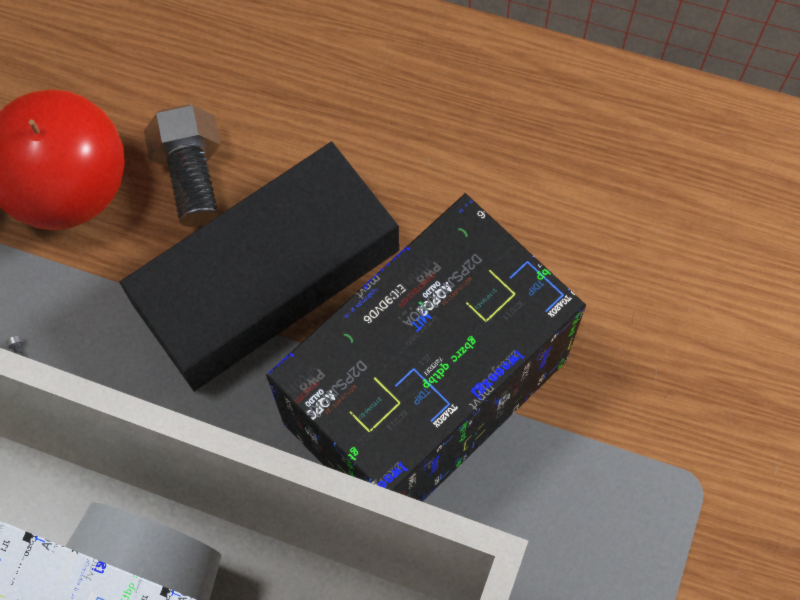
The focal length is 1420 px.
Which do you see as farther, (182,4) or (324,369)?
(182,4)

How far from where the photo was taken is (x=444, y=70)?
0.737 m

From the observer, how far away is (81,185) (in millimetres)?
665

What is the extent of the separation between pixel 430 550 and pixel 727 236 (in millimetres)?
267

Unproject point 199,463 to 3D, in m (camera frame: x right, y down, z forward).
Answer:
(-0.075, 0.061, 0.531)

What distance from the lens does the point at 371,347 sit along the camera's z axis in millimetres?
596

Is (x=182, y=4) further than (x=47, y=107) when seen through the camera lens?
Yes

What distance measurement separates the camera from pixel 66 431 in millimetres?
579

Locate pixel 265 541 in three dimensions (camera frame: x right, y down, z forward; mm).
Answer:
(-62, 111, 654)

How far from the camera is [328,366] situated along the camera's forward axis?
0.594 meters

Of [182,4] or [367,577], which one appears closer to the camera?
[367,577]

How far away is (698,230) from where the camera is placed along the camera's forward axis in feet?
2.319

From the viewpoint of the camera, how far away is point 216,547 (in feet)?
2.144

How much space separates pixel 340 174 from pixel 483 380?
143 mm

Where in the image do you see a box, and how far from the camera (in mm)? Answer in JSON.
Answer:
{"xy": [262, 265], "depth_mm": 664}

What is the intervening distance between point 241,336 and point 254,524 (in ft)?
0.285

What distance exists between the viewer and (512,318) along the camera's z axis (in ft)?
1.968

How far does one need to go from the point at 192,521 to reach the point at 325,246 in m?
0.141
